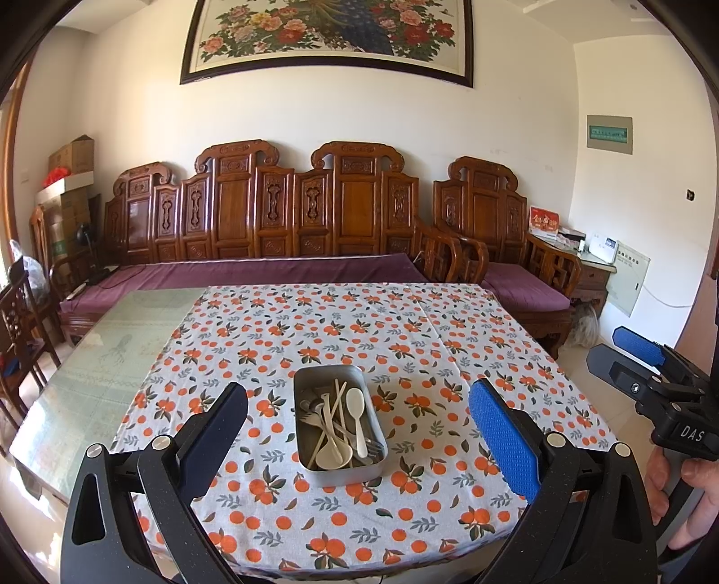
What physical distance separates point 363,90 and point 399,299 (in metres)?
1.276

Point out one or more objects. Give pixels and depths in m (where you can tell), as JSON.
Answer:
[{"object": "grey metal tray", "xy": [302, 395], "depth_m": 0.483}, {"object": "orange-print tablecloth", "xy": [404, 342], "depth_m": 0.653}, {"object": "glass-topped table", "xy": [112, 351]}, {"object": "carved wooden sofa", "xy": [278, 216], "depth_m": 1.423}]

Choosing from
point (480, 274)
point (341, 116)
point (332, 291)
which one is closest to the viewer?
point (332, 291)

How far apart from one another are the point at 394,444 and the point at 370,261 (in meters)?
1.118

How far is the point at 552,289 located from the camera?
1244 millimetres

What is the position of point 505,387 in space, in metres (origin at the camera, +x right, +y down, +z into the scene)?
(0.314, 0.176, 0.515)

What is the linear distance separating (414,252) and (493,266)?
0.483m

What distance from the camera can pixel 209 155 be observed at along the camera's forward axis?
49.15 inches

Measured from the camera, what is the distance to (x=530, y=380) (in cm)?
53.1

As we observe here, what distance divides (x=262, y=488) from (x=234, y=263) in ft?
4.111

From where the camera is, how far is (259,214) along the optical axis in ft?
4.611

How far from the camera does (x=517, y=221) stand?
5.137 ft

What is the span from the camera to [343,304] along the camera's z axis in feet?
2.634

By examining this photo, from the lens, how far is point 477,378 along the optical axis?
545 millimetres

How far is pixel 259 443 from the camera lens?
38.4 cm

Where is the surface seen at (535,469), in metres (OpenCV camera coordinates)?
(0.052, 0.048, 0.058)

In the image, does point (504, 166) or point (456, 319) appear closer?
point (456, 319)
